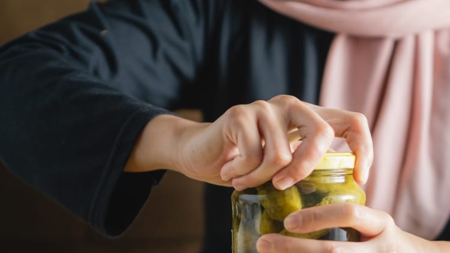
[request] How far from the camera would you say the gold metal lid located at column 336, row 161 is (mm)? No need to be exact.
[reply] About 742 mm.
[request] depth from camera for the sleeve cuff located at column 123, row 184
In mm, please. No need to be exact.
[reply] It's 908 mm away.
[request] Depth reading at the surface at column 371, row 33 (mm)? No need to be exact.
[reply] That's 1172 mm.
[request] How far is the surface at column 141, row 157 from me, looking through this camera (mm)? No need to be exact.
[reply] Approximately 884 mm.
